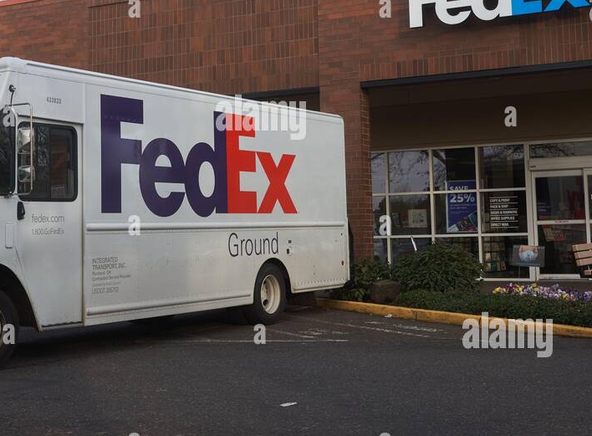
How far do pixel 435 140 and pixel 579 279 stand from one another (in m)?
4.04

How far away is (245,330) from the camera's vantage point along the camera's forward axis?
13879 mm

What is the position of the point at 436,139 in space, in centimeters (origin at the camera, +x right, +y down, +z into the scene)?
(292, -164, 2168)

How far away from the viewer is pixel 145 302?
11.9 meters

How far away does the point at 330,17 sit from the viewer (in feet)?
61.8

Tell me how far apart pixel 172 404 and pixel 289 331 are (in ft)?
18.2

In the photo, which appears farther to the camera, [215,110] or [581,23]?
[581,23]

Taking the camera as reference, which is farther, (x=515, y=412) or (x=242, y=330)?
(x=242, y=330)

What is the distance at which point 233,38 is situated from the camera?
19.7 m

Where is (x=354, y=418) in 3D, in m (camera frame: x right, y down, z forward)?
(0.41, 1.42, 7.49)

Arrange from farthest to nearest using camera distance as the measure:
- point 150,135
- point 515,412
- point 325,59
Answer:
point 325,59 → point 150,135 → point 515,412

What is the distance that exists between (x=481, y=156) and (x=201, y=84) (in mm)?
5928

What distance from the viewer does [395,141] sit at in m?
22.2

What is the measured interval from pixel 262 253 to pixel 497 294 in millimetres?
3278

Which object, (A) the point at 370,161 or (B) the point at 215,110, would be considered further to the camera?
(A) the point at 370,161

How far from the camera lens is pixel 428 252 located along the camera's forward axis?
54.3 feet

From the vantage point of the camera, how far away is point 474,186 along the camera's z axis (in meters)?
21.4

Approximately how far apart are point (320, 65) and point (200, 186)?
668 cm

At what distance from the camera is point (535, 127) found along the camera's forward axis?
2076cm

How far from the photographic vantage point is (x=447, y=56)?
58.5 ft

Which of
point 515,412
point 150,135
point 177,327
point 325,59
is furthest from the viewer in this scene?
point 325,59

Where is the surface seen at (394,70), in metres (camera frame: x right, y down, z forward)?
(1.73, -2.59, 18.23)

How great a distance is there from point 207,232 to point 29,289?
3148mm
